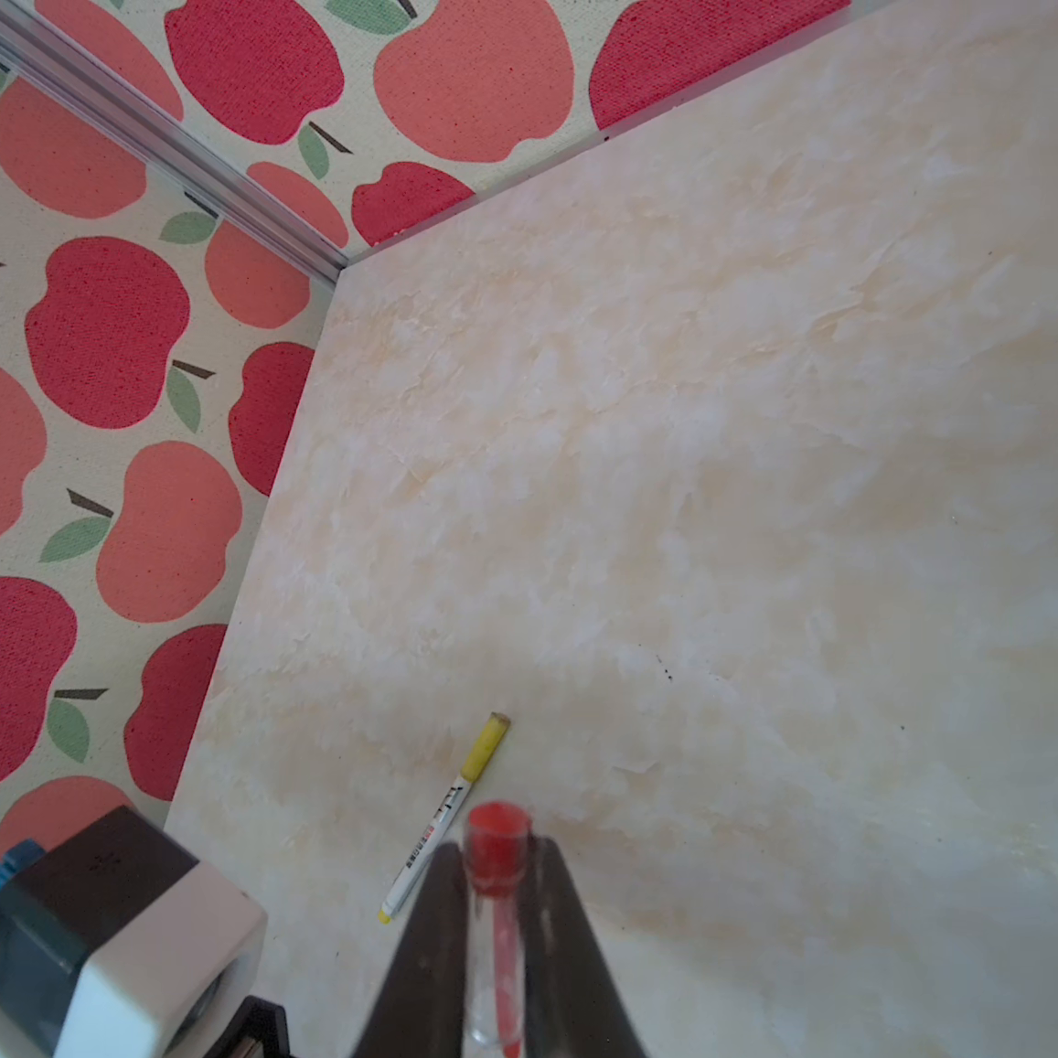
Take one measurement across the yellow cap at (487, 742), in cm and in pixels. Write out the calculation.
Real size ≈ 4.3 cm
Edge pixels: (466, 779), (503, 715)
Apparent size = √((503 - 466)² + (779 - 715)²) = 74 px
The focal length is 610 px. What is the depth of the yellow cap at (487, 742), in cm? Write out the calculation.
Depth = focal length · real size / apparent size = 610 · 4.3 / 74 = 35.4 cm
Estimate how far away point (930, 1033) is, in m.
0.206
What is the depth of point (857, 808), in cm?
23.9
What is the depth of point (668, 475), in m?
0.343
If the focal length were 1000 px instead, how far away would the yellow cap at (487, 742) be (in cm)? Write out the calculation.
Depth = focal length · real size / apparent size = 1000 · 4.3 / 74 = 58.1 cm
